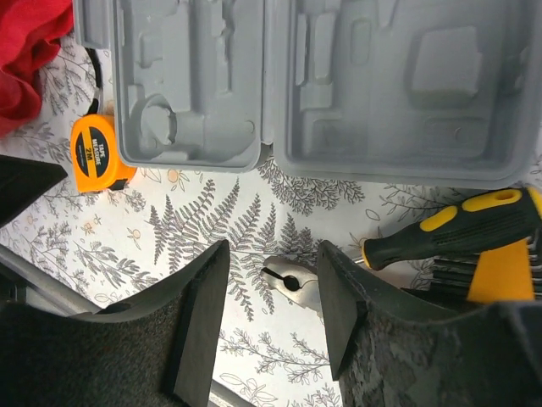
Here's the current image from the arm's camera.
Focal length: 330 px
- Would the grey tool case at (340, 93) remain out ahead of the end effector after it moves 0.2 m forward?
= Nope
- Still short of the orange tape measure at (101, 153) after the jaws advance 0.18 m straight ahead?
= Nope
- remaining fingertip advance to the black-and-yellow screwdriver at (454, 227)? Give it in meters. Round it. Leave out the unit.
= 0.01
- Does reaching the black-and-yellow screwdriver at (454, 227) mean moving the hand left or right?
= right
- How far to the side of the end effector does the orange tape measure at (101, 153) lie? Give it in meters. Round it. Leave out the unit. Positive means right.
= -0.13
